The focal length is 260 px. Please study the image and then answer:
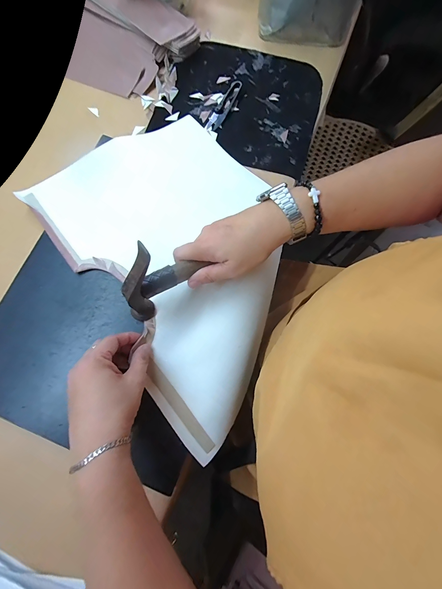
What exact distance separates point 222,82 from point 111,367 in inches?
19.62

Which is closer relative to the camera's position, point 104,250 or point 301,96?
point 104,250

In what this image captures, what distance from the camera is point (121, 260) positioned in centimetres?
35.3

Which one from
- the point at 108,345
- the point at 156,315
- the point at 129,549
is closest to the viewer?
the point at 129,549

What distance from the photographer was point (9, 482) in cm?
36.6

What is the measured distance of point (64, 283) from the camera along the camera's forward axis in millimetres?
346

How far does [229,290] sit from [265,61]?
1.429 ft

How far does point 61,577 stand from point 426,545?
0.380 meters

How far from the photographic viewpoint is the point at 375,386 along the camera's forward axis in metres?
0.151

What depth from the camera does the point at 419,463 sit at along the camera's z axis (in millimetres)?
127

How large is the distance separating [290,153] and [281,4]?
24.9cm

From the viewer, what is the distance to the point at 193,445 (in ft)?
0.983

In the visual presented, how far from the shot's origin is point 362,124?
0.863 m

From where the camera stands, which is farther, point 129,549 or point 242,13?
point 242,13

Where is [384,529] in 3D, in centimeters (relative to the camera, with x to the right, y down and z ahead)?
(8.1, 11.5, 12.6)

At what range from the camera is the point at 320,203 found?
264 mm

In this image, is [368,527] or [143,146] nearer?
[368,527]

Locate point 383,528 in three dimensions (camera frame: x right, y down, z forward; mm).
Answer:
(80, 116, 127)

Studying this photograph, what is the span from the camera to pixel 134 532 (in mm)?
201

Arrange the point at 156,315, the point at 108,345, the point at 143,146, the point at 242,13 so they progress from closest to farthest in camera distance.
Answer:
the point at 108,345 < the point at 156,315 < the point at 143,146 < the point at 242,13

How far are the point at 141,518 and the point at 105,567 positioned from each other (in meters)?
0.034

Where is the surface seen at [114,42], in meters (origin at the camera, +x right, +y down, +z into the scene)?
(-0.180, -0.426, 0.435)

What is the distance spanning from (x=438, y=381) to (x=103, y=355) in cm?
26.6
